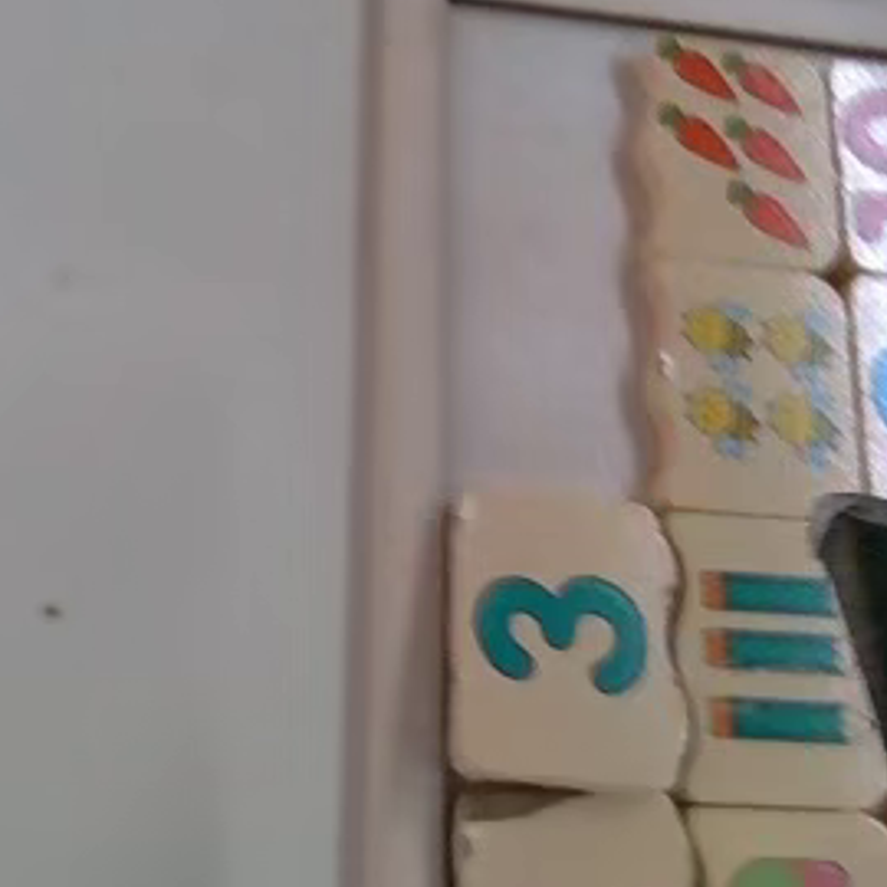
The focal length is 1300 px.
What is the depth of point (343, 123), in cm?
18.1
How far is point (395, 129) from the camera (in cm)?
18.1
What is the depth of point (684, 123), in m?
0.185
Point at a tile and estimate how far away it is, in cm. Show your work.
Location: (560, 579)
Opposite edges: (566, 494), (566, 786)
Size in pixels = 786 − 494 = 292 px
Real size ≈ 3.6 cm
Depth = focal length × real size / size in pixels = 1300 × 3.6 / 292 = 16.0 cm
